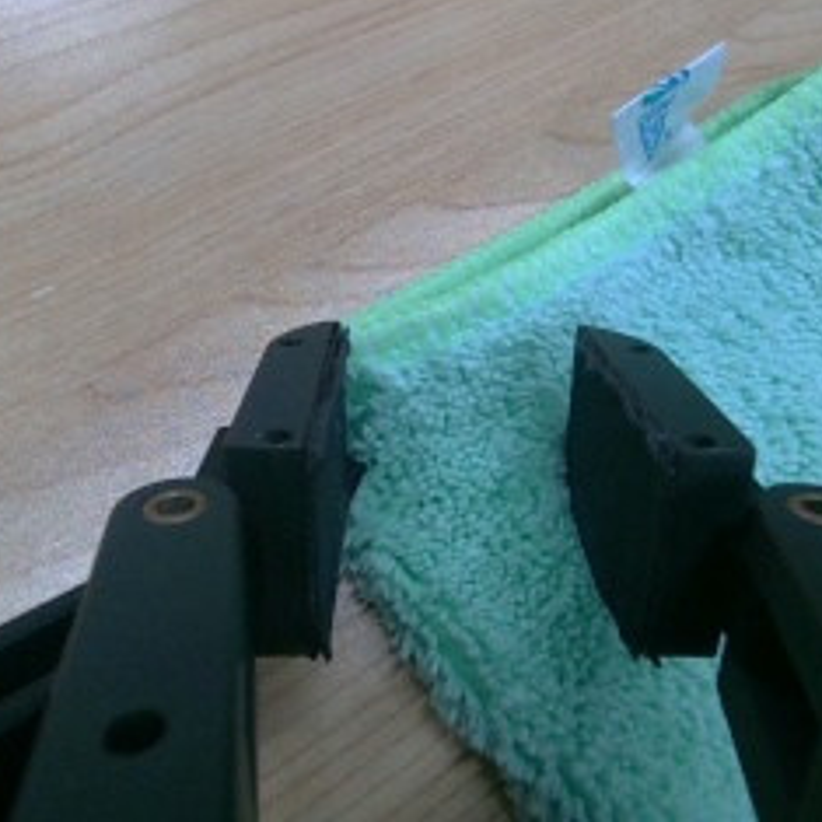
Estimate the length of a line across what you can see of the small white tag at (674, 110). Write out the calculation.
True size ≈ 1.2 cm
Edges: (659, 86), (698, 147)
Size in pixels = √((698 - 659)² + (147 - 86)²) = 72 px
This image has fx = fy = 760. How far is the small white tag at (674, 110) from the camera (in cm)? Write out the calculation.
Depth = focal length · true size / size in pixels = 760 · 1.2 / 72 = 12.7 cm
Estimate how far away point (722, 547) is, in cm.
7.5
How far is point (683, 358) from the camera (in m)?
0.11
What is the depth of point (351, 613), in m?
0.10
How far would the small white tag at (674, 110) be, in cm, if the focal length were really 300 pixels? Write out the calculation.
Depth = focal length · true size / size in pixels = 300 · 1.2 / 72 = 5.0 cm
